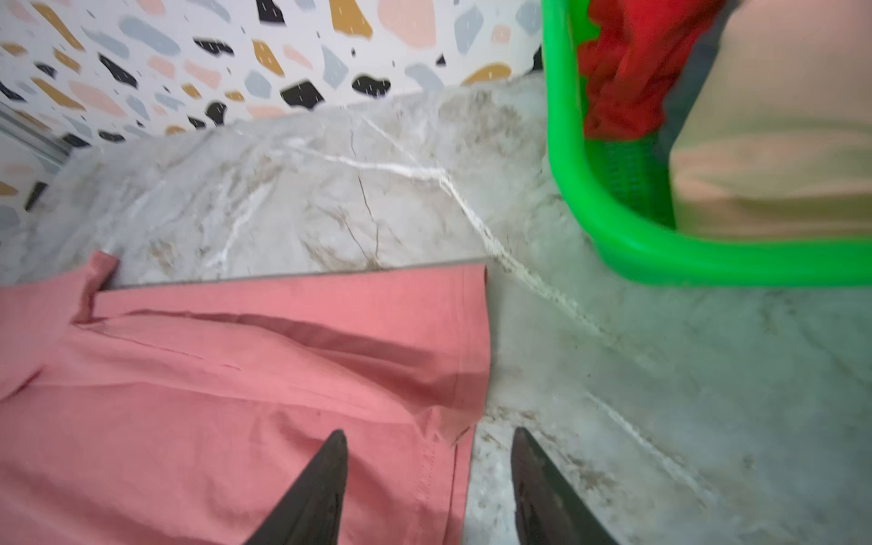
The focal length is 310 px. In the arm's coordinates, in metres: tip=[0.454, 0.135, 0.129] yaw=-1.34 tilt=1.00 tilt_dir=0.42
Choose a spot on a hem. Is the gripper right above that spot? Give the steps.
Hem: at (453, 453)
Where the gripper would land: (478, 446)
Error right in the picture: about -0.016 m
Error up in the picture: about -0.003 m
Picture right, in the arm's axes = (cos(yaw), sin(yaw)) = (cos(-1.34), sin(-1.34)) = (0.229, -0.973)
Picture up, in the arm's axes = (-sin(yaw), cos(yaw)) = (0.973, 0.229)
Move = error right * picture right + error up * picture up = -0.016 * (0.229, -0.973) + (-0.003) * (0.973, 0.229) = (-0.007, 0.015) m
New position = tip + move = (0.454, 0.135) + (-0.007, 0.015) = (0.447, 0.150) m
Length of the move = sqrt((-0.007)^2 + 0.015^2) = 0.017 m
Lined up (within 0.02 m)? 0.017 < 0.02, so yes
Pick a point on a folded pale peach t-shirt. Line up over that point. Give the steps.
Folded pale peach t-shirt: at (778, 141)
Where the gripper would land: (478, 446)
Error right in the picture: about 0.157 m
Error up in the picture: about 0.111 m
Picture right, in the arm's axes = (cos(yaw), sin(yaw)) = (cos(-1.34), sin(-1.34)) = (0.229, -0.973)
Picture up, in the arm's axes = (-sin(yaw), cos(yaw)) = (0.973, 0.229)
Move = error right * picture right + error up * picture up = 0.157 * (0.229, -0.973) + 0.111 * (0.973, 0.229) = (0.144, -0.127) m
New position = tip + move = (0.454, 0.135) + (0.144, -0.127) = (0.598, 0.008) m
Length of the move = sqrt(0.144^2 + (-0.127)^2) = 0.192 m
Already lined up (within 0.02 m)? 0.192 >= 0.02, so no
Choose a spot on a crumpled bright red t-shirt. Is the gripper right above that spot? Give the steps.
Crumpled bright red t-shirt: at (627, 71)
Where the gripper would land: (478, 446)
Error right in the picture: about 0.115 m
Error up in the picture: about 0.180 m
Picture right, in the arm's axes = (cos(yaw), sin(yaw)) = (cos(-1.34), sin(-1.34)) = (0.229, -0.973)
Picture up, in the arm's axes = (-sin(yaw), cos(yaw)) = (0.973, 0.229)
Move = error right * picture right + error up * picture up = 0.115 * (0.229, -0.973) + 0.180 * (0.973, 0.229) = (0.201, -0.071) m
New position = tip + move = (0.454, 0.135) + (0.201, -0.071) = (0.655, 0.064) m
Length of the move = sqrt(0.201^2 + (-0.071)^2) = 0.213 m
Lined up (within 0.02 m)? 0.213 >= 0.02, so no
